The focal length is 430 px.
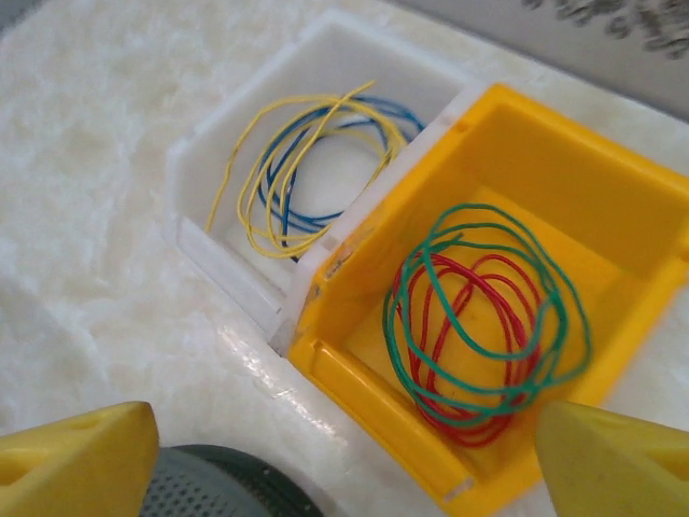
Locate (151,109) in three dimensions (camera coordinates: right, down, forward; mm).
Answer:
(-171, -136, 372)

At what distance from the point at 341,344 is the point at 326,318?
4.5 cm

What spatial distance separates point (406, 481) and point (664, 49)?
11.92 inches

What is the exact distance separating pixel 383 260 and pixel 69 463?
17.5 centimetres

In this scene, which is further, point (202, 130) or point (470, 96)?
point (202, 130)

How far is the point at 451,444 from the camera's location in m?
0.205

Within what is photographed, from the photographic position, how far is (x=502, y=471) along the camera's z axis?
6.65 inches

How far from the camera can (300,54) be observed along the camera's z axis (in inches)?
10.25

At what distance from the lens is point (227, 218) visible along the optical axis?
282 millimetres

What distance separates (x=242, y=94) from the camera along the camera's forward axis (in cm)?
25.1

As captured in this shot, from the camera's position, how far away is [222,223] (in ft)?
0.924

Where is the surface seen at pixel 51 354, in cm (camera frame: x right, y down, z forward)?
(-20.5, 6.4, 29.3)

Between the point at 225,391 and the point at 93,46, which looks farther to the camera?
the point at 93,46

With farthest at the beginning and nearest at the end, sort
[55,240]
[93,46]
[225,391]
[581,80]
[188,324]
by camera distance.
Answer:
[93,46]
[55,240]
[581,80]
[188,324]
[225,391]

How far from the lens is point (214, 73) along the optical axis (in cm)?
37.6

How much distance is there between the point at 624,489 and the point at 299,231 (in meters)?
0.232

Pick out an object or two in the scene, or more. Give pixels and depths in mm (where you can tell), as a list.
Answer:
- yellow cable (245, 198)
- blue cable (304, 223)
- red cable (479, 436)
- white bin (226, 264): 247 mm
- yellow bin (371, 393): 204 mm
- green cable (391, 329)

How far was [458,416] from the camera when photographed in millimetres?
216
